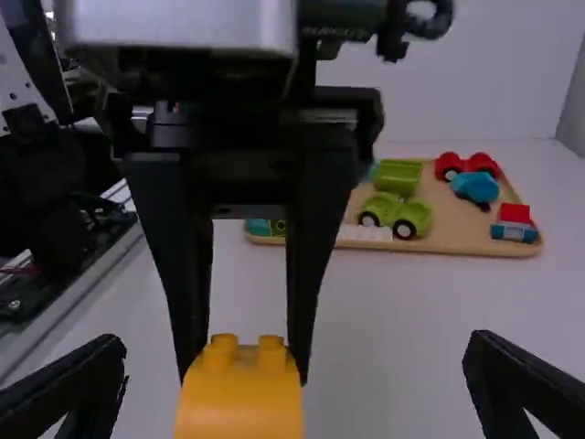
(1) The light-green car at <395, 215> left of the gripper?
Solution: nope
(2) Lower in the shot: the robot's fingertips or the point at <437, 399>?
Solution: In the shot, the point at <437, 399> appears lower than the robot's fingertips.
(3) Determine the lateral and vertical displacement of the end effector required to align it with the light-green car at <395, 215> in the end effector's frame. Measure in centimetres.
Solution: Shift 13.0 centimetres to the right and 12.1 centimetres down.
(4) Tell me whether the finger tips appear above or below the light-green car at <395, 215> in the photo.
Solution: In the photo, the finger tips are below the light-green car at <395, 215>.
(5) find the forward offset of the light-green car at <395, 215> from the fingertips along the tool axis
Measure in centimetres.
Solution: 35.4 centimetres or so.
